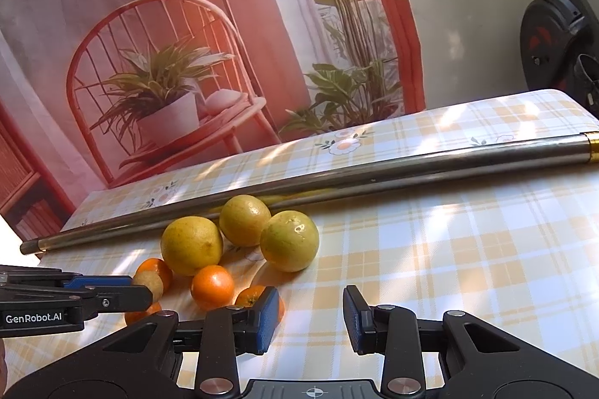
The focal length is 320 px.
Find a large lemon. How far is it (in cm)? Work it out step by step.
Location: (243, 217)
Opposite edges: (232, 242), (253, 196)
Size in the image = √((253 − 232)² + (242 − 196)²) = 51 px
Physical size ≈ 4.5 cm
Depth = focal length × physical size ÷ size in the image = 320 × 4.5 ÷ 51 = 28.2 cm
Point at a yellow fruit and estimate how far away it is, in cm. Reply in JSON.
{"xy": [191, 244], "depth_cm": 26.1}
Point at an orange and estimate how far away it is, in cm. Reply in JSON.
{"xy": [212, 286], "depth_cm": 24.1}
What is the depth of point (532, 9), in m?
0.729
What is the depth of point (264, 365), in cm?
20.4
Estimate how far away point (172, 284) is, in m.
0.293
